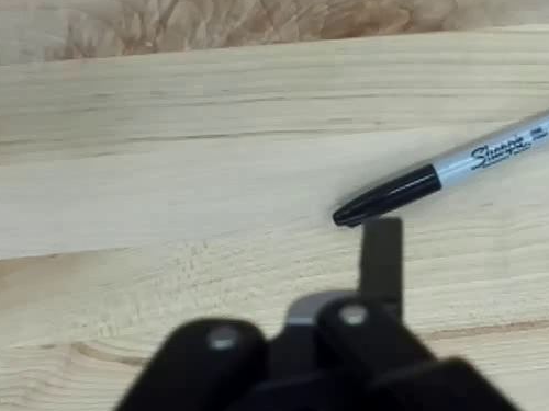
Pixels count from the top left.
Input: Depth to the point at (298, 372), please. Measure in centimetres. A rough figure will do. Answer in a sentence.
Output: The point at (298, 372) sits about 12 cm away.
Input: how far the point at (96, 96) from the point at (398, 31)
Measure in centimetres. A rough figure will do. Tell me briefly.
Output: Straight line: 13 cm.
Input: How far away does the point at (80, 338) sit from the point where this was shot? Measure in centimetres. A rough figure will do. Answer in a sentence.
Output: The depth is 39 cm.
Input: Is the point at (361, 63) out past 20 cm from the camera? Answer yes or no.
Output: yes
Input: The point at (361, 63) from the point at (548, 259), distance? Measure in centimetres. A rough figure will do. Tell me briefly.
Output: Straight line: 13 cm.
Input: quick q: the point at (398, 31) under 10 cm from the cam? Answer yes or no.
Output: no
